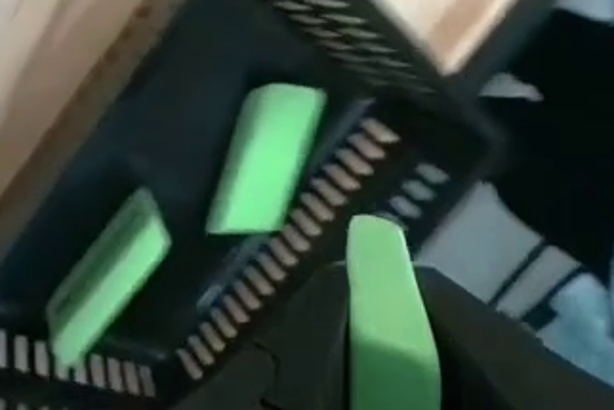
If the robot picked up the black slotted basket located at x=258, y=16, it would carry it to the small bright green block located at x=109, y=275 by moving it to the left in the frame.
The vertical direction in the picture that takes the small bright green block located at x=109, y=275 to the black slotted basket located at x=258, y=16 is up.
